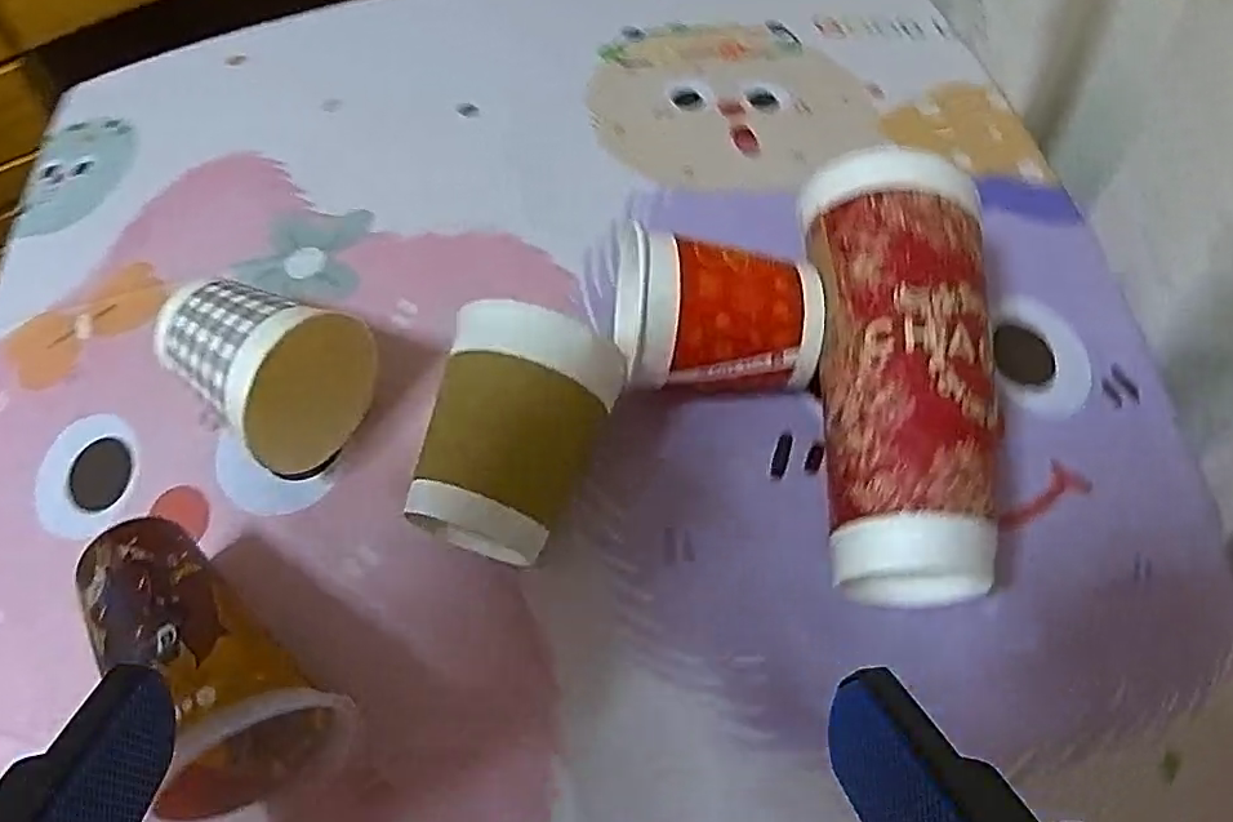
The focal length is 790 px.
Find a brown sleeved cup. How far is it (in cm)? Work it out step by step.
Pixel: (507, 429)
Edge pixels: (434, 406), (590, 455)
Span in pixels = √((590 - 434)² + (455 - 406)²) = 164 px
Real span ≈ 6.2 cm
Depth = focal length × real span / span in pixels = 790 × 6.2 / 164 = 29.9 cm
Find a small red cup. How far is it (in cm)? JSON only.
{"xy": [726, 319], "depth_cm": 29.6}
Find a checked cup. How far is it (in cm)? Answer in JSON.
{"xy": [261, 364], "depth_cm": 29.6}
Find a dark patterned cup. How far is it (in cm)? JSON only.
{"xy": [196, 667], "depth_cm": 24.4}
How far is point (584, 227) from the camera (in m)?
0.396
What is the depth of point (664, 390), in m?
0.350
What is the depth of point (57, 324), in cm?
42.3
